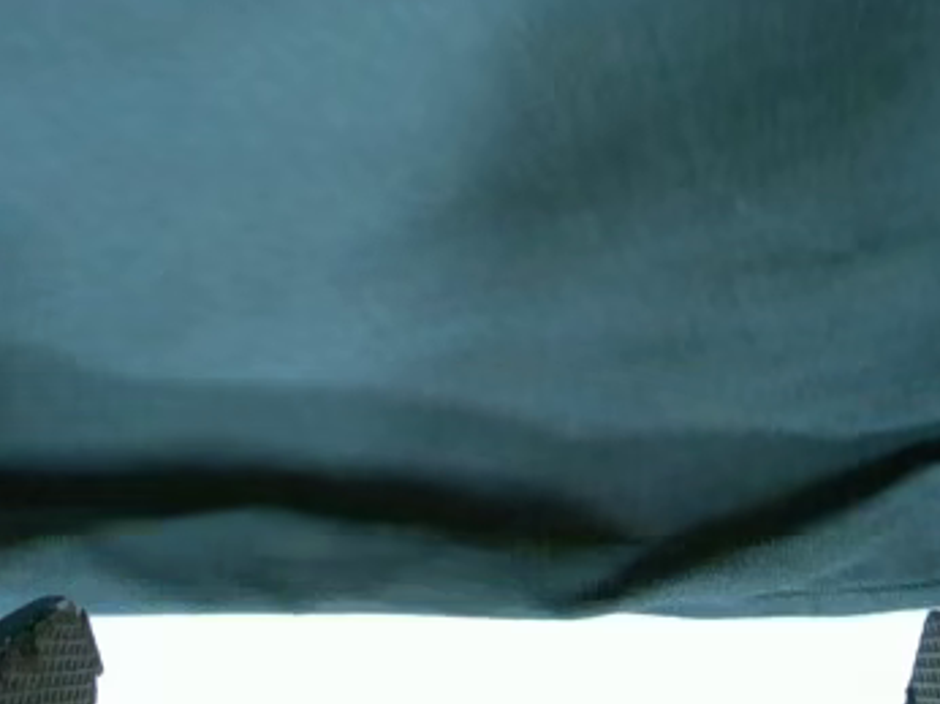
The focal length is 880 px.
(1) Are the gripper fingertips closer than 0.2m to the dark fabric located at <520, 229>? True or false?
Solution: True
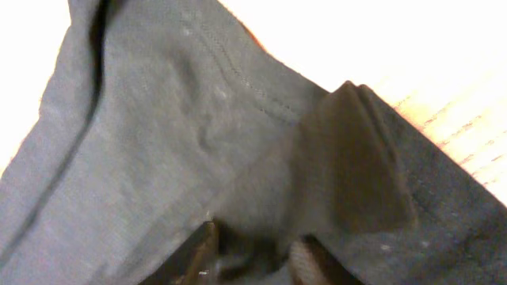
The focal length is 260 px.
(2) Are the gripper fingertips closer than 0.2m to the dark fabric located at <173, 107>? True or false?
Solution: True
